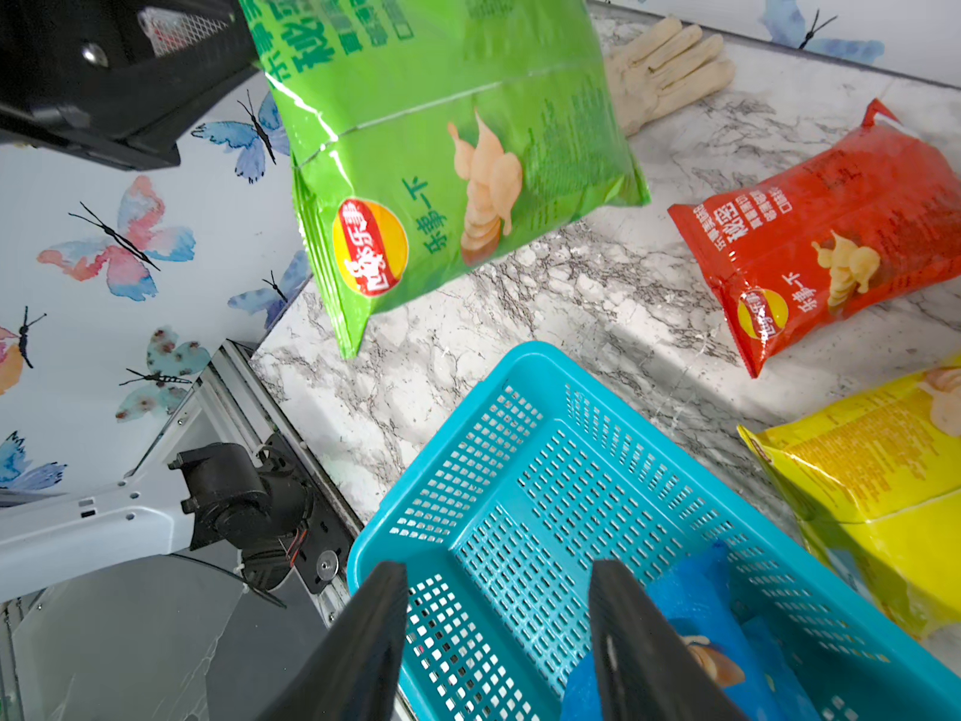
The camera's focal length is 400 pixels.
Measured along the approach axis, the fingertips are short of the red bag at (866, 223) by 26.6 centimeters.
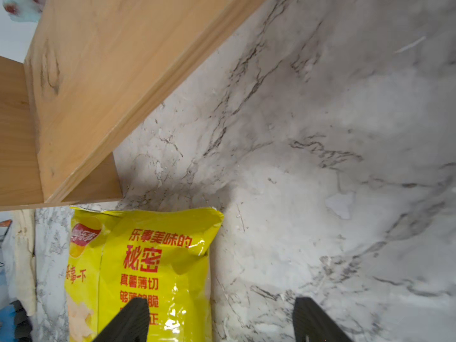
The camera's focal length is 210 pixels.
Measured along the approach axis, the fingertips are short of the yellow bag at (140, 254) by 5.7 centimeters.
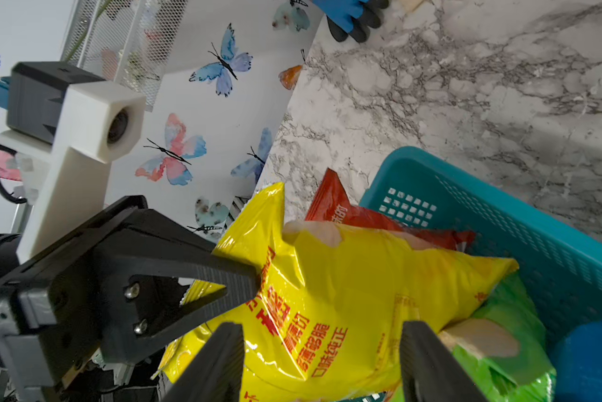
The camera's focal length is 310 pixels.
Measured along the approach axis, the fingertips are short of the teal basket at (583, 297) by 13.7 centimeters.
